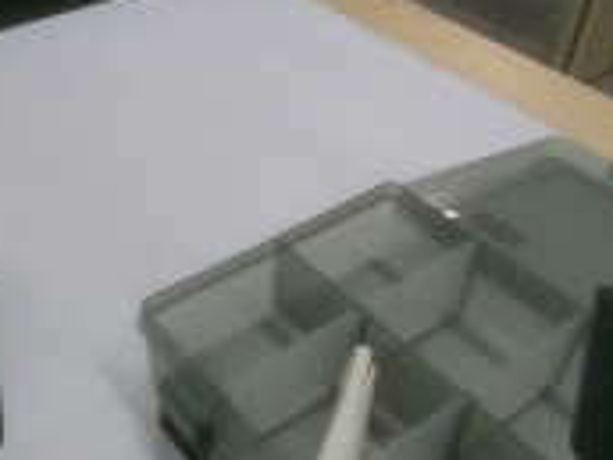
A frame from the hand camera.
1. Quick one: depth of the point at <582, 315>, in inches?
About 11.0 inches.
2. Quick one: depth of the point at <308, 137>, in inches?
About 17.0 inches.
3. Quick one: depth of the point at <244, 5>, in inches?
About 21.6 inches.
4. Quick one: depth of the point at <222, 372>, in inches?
About 11.6 inches.
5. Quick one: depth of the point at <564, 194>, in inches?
About 15.5 inches.
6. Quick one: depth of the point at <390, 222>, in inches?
About 13.5 inches.
